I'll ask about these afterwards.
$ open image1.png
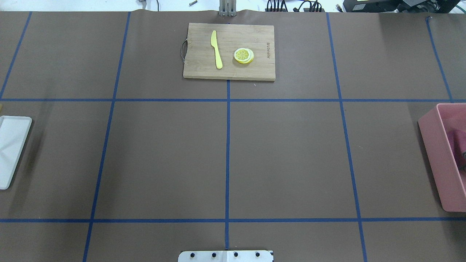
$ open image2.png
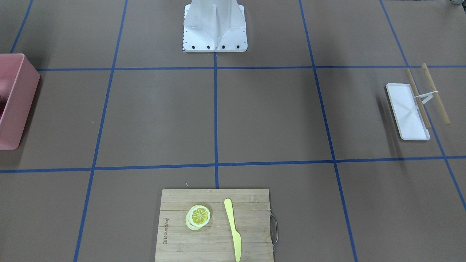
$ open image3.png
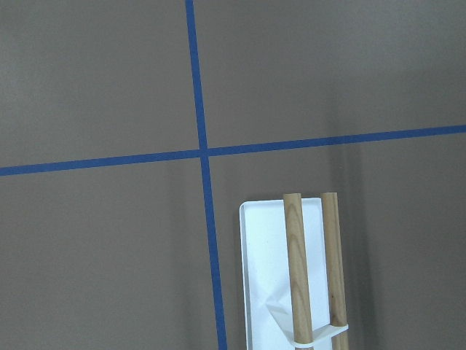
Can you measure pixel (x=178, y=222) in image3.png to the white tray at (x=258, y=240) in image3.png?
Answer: Approximately 3.9 inches.
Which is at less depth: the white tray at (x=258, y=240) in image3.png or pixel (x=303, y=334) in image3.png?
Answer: Pixel (x=303, y=334) in image3.png is closer to the camera.
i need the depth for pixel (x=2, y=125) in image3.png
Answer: Looks like 16.1 inches.
